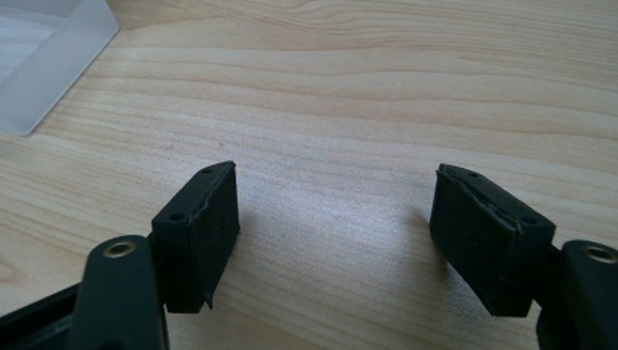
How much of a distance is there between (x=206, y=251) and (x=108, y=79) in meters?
0.11

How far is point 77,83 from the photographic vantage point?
0.14m

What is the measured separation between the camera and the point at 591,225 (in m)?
0.11

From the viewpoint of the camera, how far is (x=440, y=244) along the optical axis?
97mm

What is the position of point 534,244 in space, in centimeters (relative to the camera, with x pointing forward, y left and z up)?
(6.1, -4.4, -1.4)

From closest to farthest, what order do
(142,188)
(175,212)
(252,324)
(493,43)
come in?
(175,212) → (252,324) → (142,188) → (493,43)

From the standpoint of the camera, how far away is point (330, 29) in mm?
154

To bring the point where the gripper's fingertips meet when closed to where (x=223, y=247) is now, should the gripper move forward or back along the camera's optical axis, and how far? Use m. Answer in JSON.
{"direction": "back", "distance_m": 0.033}

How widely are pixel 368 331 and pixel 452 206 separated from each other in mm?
43

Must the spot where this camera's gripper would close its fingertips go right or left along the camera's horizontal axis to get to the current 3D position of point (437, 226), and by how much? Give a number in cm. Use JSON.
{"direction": "right", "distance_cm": 2.9}

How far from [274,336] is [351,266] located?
1.21 inches

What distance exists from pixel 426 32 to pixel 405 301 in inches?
4.93

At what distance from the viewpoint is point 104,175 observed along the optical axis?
0.12 m

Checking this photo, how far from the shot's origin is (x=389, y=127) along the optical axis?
12.6 centimetres

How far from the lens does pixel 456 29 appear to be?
0.15 m

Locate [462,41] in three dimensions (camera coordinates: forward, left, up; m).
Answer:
(0.151, -0.074, 0.064)

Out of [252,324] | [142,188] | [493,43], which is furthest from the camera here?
[493,43]

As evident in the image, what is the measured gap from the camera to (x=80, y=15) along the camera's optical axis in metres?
0.13

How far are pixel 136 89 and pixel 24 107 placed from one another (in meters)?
0.04

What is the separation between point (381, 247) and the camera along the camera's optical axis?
0.338ft

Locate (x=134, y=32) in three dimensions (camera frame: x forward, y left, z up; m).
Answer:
(0.152, 0.084, 0.069)

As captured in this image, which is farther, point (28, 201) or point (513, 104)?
point (513, 104)

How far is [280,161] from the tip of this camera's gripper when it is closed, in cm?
2.3

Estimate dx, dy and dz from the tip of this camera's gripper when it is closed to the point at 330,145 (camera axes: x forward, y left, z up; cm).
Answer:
(0.9, 0.1, 1.8)

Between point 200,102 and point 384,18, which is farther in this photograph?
point 384,18

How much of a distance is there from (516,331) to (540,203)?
4.6cm

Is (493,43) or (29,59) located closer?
(29,59)
